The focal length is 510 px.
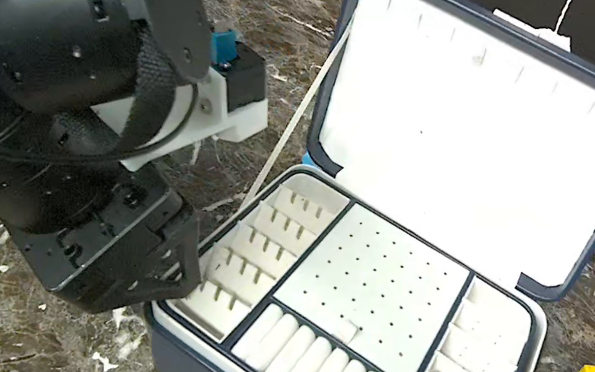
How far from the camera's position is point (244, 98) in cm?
30.5

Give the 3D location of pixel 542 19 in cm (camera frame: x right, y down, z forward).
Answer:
(30.5, -19.5, 57.7)

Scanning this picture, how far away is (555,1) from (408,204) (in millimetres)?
351

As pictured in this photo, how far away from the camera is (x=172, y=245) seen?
283mm

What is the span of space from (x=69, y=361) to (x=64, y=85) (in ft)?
0.88

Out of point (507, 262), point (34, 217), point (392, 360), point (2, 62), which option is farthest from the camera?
point (507, 262)

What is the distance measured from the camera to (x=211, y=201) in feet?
1.63

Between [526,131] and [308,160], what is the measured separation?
0.18 meters

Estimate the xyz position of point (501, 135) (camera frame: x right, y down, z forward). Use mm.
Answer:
(149, -33, 348)

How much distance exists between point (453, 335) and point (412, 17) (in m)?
0.20

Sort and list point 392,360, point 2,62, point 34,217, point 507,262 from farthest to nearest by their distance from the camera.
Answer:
point 507,262, point 392,360, point 34,217, point 2,62

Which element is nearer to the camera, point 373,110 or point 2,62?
point 2,62

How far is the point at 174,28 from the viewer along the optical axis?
18.9 cm

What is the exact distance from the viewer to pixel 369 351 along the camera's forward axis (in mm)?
326

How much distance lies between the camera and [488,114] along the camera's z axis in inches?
13.64

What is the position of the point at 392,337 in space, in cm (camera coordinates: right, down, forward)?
(6.4, 9.1, 33.2)

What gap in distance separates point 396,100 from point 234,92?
131 millimetres

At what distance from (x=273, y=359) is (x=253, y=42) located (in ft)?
1.44

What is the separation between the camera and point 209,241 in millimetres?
373

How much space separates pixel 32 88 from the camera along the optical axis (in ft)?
0.59

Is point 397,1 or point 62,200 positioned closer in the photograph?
point 62,200

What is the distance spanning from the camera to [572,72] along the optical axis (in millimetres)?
308
